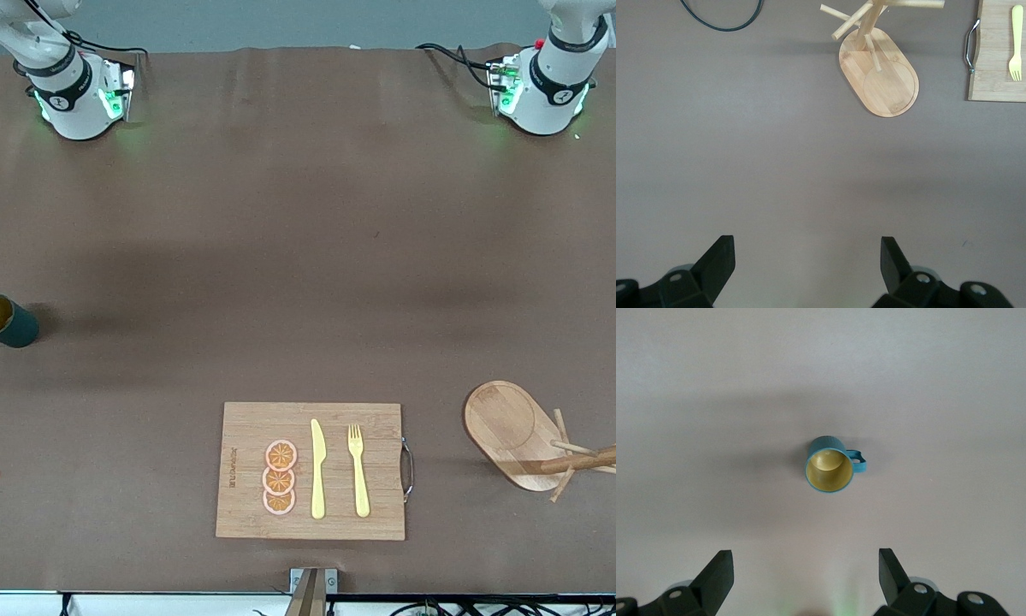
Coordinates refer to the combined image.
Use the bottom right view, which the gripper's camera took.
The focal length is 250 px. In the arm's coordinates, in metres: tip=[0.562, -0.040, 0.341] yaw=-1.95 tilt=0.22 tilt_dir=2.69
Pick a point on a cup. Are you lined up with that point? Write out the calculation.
Cup: pixel (831, 465)
Where the gripper would land: (817, 435)
Error right in the image ≈ 0.025 m
Error up in the image ≈ -0.060 m
Image right, in the arm's axes = (cos(yaw), sin(yaw)) = (cos(-1.95), sin(-1.95)) = (-0.370, -0.929)
Image up, in the arm's axes = (-sin(yaw), cos(yaw)) = (0.929, -0.370)
Move = error right * image right + error up * image up = 0.025 * (-0.370, -0.929) + (-0.060) * (0.929, -0.370) = (-0.065, -0.001) m
Target = tip + move = (0.562, -0.040) + (-0.065, -0.001) = (0.497, -0.041) m
Distance to move = sqrt((-0.065)^2 + (-0.001)^2) = 0.065 m
Lined up (within 0.02 m)? 0.065 >= 0.02, so no
